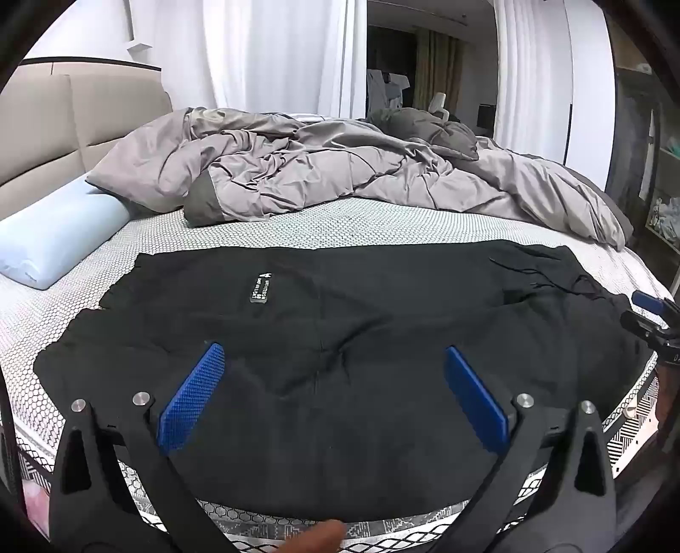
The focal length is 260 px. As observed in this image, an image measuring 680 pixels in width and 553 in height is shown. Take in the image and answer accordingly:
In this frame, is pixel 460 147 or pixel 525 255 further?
pixel 460 147

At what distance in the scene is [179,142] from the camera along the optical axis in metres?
0.680

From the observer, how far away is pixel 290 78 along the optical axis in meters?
1.431

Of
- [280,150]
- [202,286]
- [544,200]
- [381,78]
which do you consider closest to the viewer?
[202,286]

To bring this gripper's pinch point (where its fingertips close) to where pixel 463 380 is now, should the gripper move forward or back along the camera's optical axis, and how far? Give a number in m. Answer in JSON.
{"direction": "back", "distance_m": 0.041}

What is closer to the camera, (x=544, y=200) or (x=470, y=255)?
(x=470, y=255)

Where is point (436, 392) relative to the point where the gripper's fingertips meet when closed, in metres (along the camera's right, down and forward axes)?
(0.086, 0.061, 0.059)

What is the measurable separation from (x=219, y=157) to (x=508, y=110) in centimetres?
233.2

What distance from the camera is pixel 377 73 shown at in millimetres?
2889

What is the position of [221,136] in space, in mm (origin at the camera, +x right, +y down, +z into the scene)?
(-362, -457, 727)

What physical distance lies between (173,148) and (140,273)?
0.545 metres

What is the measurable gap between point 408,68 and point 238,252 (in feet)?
15.510

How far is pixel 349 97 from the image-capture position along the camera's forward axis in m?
1.510

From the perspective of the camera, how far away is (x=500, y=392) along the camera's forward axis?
0.231ft

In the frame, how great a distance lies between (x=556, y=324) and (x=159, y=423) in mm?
355

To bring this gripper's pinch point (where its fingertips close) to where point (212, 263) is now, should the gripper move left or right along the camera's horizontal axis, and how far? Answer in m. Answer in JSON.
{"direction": "left", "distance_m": 0.186}

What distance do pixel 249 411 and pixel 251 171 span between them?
0.660m

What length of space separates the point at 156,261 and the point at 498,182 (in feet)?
3.010

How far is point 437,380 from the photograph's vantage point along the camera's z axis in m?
0.199

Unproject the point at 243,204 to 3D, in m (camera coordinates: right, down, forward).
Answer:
(-0.214, -0.173, 0.598)

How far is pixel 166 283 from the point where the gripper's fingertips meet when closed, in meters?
0.314

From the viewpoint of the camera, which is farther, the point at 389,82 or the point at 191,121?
the point at 389,82

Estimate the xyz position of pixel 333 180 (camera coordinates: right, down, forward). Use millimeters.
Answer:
(5, -268, 706)

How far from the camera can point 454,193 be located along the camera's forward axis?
68.6 cm

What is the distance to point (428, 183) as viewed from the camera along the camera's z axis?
0.702 metres

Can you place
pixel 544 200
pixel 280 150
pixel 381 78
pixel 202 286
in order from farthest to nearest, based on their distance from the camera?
pixel 381 78
pixel 280 150
pixel 544 200
pixel 202 286

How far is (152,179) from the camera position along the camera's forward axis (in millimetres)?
595
